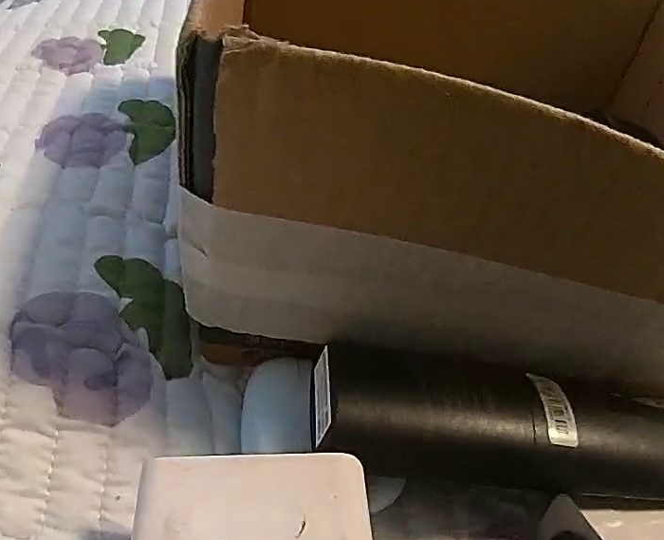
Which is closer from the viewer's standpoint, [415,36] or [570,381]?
[570,381]

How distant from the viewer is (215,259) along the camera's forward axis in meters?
0.14

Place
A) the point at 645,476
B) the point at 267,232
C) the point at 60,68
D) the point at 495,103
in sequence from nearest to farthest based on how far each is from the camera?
the point at 495,103 < the point at 267,232 < the point at 645,476 < the point at 60,68

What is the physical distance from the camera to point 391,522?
0.16 meters

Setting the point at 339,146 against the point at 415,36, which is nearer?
the point at 339,146

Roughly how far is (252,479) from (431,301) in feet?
0.22

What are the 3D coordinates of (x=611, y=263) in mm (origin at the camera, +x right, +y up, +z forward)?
(72, 6, 139)

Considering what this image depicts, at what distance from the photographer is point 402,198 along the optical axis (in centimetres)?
12.8

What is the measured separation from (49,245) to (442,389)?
0.14 m

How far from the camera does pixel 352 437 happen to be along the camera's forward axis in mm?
142

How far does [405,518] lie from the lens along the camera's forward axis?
0.16m

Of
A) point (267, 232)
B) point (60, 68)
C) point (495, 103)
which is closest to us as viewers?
point (495, 103)

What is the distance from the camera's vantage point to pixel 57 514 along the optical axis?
0.415ft

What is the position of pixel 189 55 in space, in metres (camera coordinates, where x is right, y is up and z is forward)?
(-0.026, 0.043, 0.106)

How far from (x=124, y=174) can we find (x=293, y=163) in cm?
13.0

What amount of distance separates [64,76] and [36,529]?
24.1cm

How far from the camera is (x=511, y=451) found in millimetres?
148

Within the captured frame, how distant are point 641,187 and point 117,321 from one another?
0.493 feet

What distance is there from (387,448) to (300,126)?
81 mm

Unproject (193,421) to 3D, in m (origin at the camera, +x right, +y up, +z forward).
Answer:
(-0.040, -0.043, 0.162)

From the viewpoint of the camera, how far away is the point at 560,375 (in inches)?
6.91

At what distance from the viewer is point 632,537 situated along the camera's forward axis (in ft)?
0.48

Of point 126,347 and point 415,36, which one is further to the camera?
point 415,36
